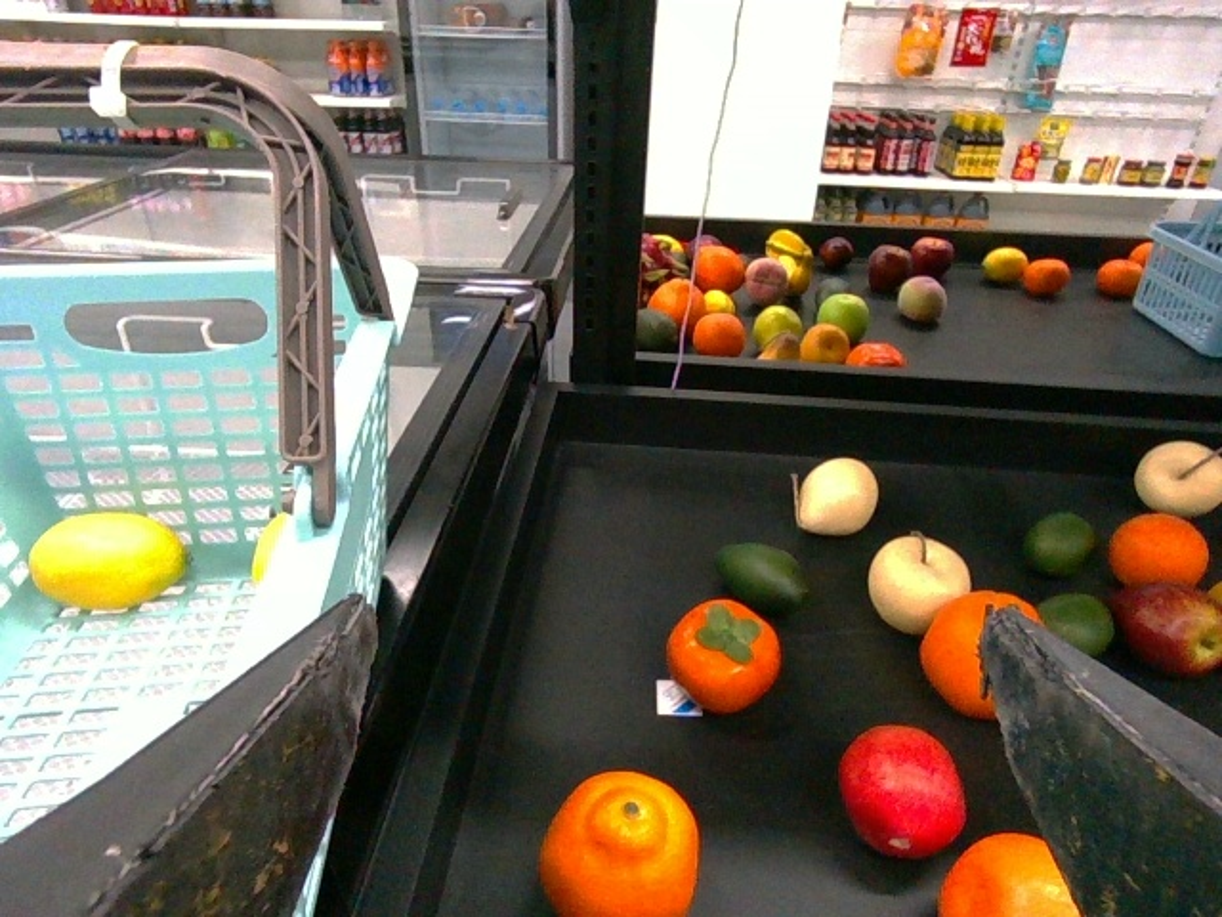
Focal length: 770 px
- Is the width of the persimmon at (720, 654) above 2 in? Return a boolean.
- True
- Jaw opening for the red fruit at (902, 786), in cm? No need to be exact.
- Approximately 8 cm.
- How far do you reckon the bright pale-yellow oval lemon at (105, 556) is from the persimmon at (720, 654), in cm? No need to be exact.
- Approximately 41 cm.
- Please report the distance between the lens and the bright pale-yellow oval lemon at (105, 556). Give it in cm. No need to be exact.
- Approximately 43 cm.
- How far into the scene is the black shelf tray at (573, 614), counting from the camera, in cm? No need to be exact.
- Approximately 69 cm.
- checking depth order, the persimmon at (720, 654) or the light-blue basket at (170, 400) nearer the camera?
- The light-blue basket.
